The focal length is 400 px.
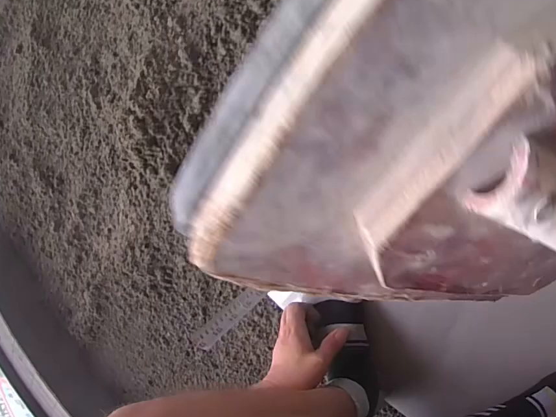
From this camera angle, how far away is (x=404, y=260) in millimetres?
118

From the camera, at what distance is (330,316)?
51.4cm

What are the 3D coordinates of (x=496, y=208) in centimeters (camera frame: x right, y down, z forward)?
(5.5, 0.1, 9.0)

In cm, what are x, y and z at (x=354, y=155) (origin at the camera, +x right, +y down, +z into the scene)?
(2.0, -1.4, 10.4)

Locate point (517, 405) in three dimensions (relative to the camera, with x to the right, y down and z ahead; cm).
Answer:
(30.9, 28.5, 42.7)

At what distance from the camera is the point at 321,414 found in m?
0.352

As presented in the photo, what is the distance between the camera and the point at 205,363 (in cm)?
70.9

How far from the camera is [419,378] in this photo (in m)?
0.518

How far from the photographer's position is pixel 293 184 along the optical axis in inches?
4.18

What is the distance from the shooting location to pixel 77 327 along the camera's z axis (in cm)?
87.1

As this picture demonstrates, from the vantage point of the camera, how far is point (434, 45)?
81mm

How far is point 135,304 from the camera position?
0.745 m
